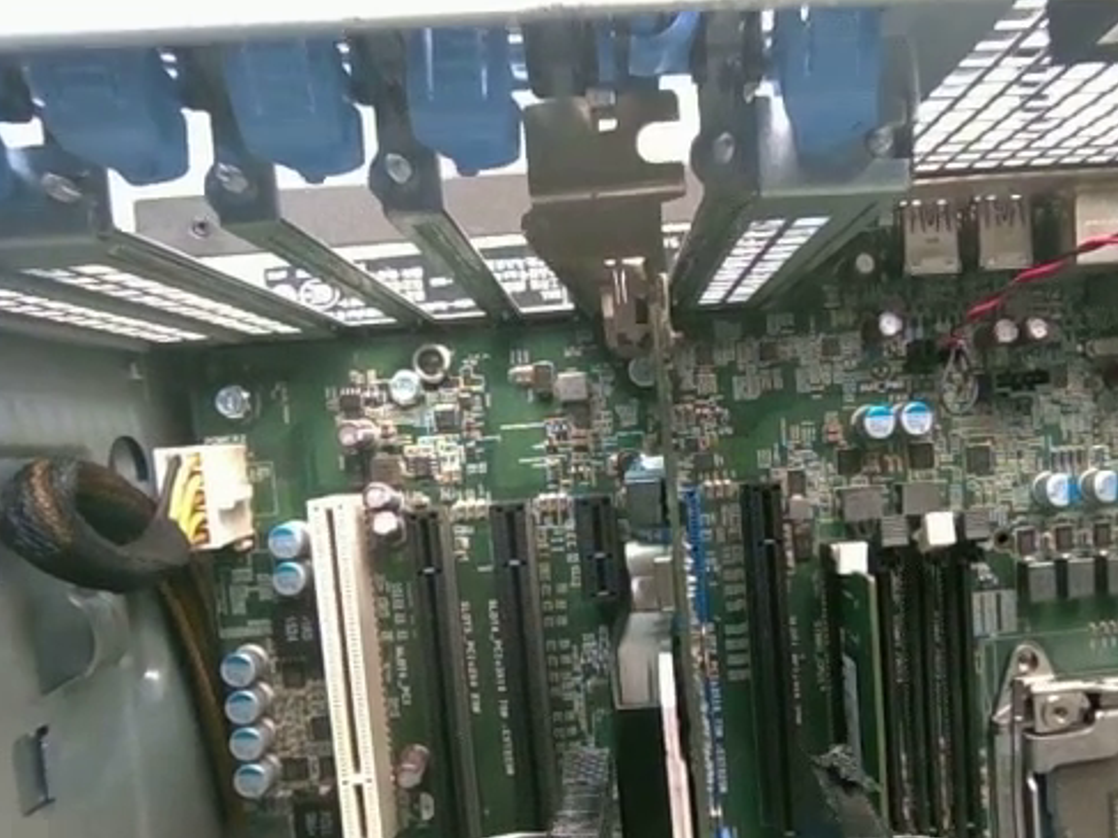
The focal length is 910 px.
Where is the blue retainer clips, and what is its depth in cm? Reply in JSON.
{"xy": [453, 90], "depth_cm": 10.0}
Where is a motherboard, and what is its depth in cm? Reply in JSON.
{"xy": [1041, 398], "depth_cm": 23.0}
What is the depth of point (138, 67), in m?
0.097
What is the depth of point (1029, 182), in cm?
19.6
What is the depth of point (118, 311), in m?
0.161
